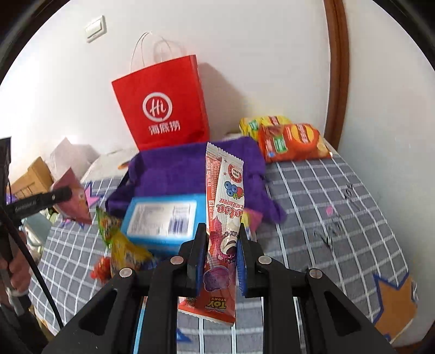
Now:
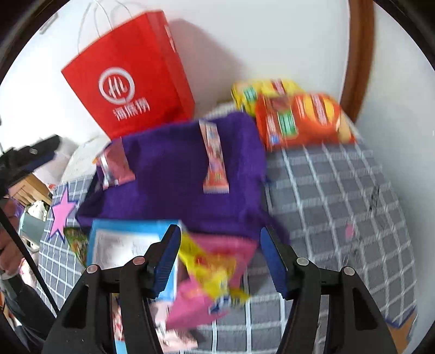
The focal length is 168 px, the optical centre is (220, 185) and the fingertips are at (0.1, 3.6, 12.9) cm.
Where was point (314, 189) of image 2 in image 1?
[300, 185]
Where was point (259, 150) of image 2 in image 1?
[260, 158]
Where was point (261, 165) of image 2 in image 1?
[262, 167]
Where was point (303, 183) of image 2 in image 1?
[292, 181]
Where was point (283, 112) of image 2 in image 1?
[277, 136]
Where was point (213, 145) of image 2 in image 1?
[227, 159]
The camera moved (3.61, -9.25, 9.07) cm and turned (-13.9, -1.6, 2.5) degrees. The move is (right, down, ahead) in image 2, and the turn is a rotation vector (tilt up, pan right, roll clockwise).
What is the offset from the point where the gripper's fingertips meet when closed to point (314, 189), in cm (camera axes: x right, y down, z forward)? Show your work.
In image 1: (300, 185)
Lens distortion: large, but it has little effect on this depth
Without the rotation = (300, 185) rotated by (13.9, 1.6, -2.5) degrees = (308, 139)
Shift in y = 139 - 189 = -50 px
Pixels from centre = 139 - 185 = -46 px
Depth = (focal length * move down - pixels from centre * move ahead) / shift = (168 * (-9.25) - (-46) * 9.07) / (-50) = (-1554 - (-417.22)) / (-50) = -1136.78 / (-50) = 22.7 cm
Right of the camera ≈ 14.3 cm
Down from the camera ≈ 0.6 cm
Offset = (right, down, depth) - fingertips = (14.3, 0.6, 22.7) - (0.1, 3.6, 12.9) = (14.2, -3.0, 9.8) cm
Between the fingers? no
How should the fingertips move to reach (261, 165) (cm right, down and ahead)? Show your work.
In image 1: (262, 167)
Lens distortion: small
Without the rotation = (262, 167) rotated by (13.9, 1.6, -2.5) degrees = (268, 121)
Shift in y = 121 - 165 = -44 px
Pixels from centre = 121 - 185 = -64 px
Depth = (focal length * move down - pixels from centre * move ahead) / shift = (168 * (-9.25) - (-64) * 9.07) / (-44) = (-1554 - (-580.48)) / (-44) = -973.52 / (-44) = 22.1 cm
Right of the camera = (x - centre x) * depth / focal length = (261 - 220) * 22.1 / 168 = 5.4 cm
Down from the camera = (y - centre y) * depth / focal length = (165 - 185) * 22.1 / 168 = -2.6 cm
Offset = (right, down, depth) - fingertips = (5.4, -2.6, 22.1) - (0.1, 3.6, 12.9) = (5.3, -6.2, 9.2) cm
Between the fingers? no
